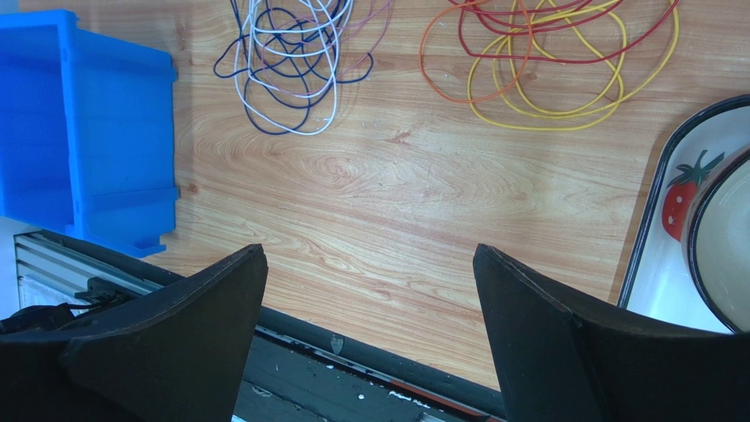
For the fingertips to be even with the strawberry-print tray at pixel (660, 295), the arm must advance 1.5 in.
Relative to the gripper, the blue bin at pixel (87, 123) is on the left.
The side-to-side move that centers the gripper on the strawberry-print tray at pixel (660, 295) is 8.0 in to the right.
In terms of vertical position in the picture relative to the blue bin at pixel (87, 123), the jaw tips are further down.
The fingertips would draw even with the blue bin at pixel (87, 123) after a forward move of 7.8 in.
